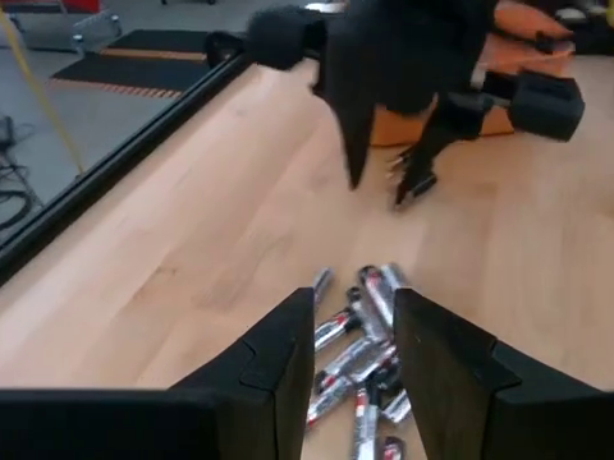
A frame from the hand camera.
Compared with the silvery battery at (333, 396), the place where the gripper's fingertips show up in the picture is higher.
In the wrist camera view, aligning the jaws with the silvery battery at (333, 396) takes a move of 0 in left and 4 in down.
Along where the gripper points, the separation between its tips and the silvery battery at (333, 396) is 3 in.
